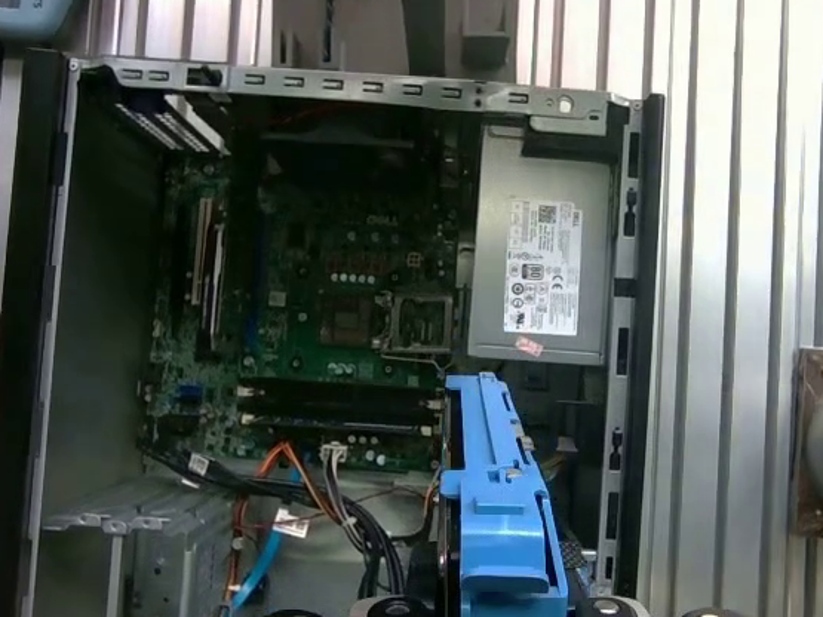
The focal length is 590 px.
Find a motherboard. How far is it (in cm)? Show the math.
Pixel: (303, 306)
Edges: (154, 301), (451, 332)
Apparent size = √((451 − 154)² + (332 − 301)²) = 299 px
Physical size ≈ 24.2 cm
Distance from the camera = focal length × physical size ÷ apparent size = 590 × 24.2 ÷ 299 = 47.8 cm
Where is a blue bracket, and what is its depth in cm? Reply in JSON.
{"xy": [513, 592], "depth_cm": 11.5}
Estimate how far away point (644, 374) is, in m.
0.324
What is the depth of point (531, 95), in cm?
33.0
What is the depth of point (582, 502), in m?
0.394
